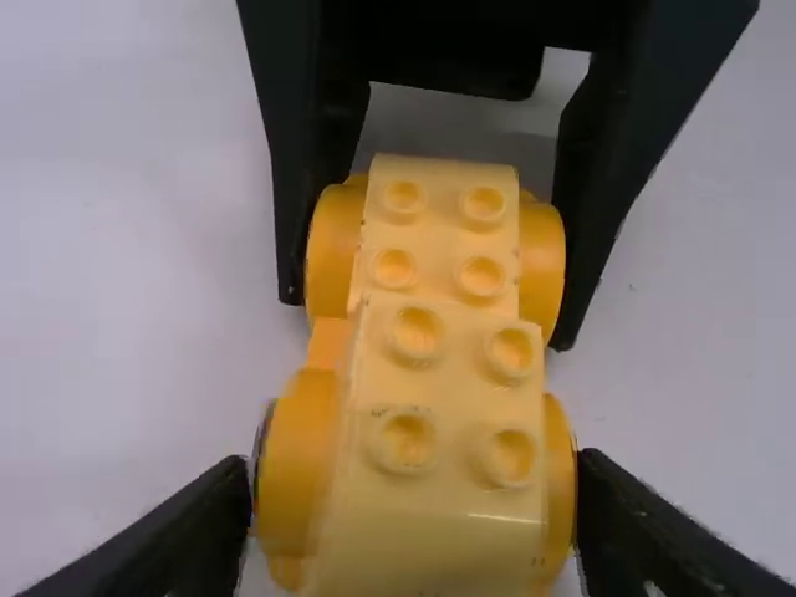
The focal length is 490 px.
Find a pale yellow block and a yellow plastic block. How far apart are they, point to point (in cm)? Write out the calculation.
Pale yellow block: pixel (440, 218), depth ≈ 9.9 cm
Yellow plastic block: pixel (435, 510), depth ≈ 7.0 cm
Difference across the image ≈ 4.7 cm
Depth difference = 9.9 − 7.0 = 2.9 cm
Distance = √(difference across the image² + depth difference²) = √(4.7² + 2.9²) = 5.5 cm
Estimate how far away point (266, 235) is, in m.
0.14
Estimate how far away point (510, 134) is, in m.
0.17
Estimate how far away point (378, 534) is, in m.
0.07
